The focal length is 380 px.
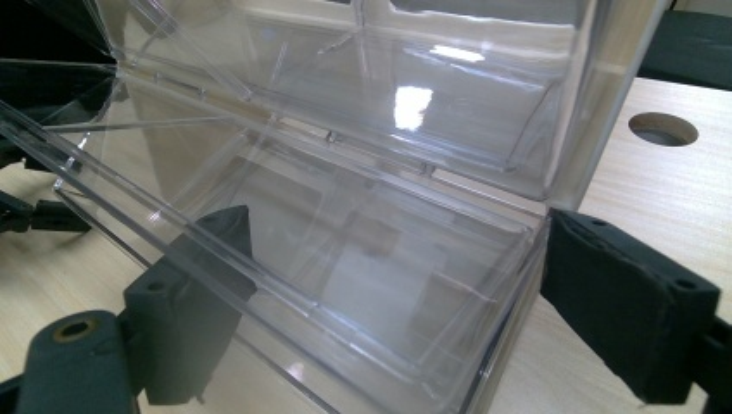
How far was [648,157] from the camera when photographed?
0.302m

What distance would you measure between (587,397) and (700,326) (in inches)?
6.16

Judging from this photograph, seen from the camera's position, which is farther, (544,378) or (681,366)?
(544,378)

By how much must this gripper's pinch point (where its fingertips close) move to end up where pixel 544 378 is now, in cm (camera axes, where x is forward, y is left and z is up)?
(8.4, -8.6, -8.4)

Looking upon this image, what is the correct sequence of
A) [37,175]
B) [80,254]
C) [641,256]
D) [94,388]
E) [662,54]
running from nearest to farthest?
[94,388] → [641,256] → [80,254] → [37,175] → [662,54]

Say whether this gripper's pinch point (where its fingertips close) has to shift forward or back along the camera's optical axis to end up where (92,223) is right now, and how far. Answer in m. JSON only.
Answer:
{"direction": "forward", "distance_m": 0.187}

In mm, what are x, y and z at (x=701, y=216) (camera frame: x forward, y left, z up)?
(257, -232, -7)

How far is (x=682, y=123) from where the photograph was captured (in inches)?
13.13

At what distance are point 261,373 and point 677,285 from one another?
20.6 cm

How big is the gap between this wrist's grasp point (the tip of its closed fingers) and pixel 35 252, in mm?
334

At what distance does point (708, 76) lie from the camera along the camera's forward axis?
0.812 m

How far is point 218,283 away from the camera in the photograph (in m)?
0.080

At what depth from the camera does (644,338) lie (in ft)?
0.225

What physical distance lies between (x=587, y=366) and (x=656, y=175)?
6.98 inches

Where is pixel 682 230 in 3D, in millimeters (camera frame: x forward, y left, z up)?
(251, -214, -16)

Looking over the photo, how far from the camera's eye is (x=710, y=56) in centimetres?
87.2

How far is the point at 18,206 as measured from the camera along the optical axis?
268 mm

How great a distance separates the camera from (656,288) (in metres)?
0.065

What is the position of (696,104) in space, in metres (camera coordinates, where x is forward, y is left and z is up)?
(0.345, -0.306, 0.095)

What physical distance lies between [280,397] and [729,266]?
11.03 inches

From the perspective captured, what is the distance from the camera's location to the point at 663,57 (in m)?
0.888

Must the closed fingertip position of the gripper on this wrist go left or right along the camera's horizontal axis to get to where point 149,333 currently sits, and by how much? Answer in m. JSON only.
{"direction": "left", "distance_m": 0.047}

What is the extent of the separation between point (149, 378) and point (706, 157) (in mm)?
391

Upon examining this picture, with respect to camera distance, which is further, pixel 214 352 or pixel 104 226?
pixel 104 226

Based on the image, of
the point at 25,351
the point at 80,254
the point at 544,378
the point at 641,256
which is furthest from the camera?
the point at 80,254

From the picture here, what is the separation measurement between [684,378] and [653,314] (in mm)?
13

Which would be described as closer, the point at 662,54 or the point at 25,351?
the point at 25,351
